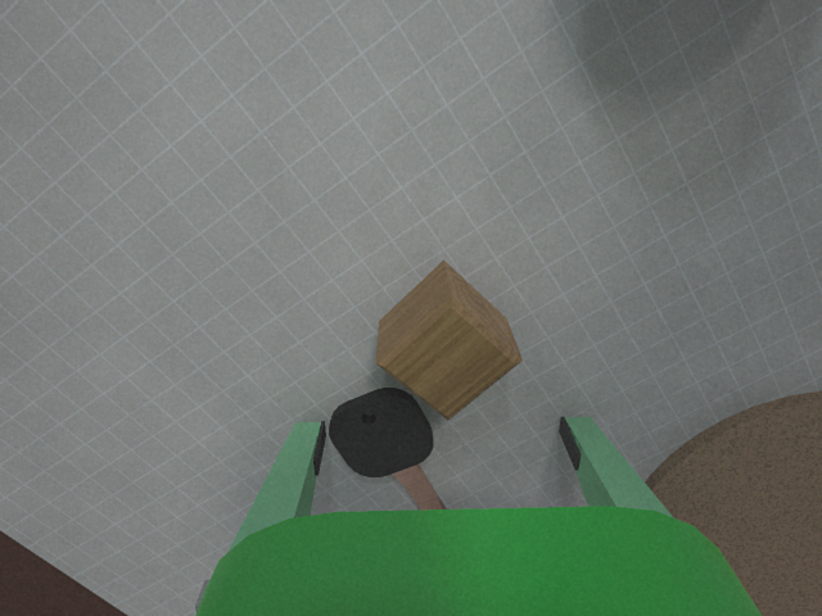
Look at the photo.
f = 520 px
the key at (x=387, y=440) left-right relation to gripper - Left.
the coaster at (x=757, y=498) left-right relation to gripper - Right.
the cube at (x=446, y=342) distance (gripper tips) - 4.5 centimeters.
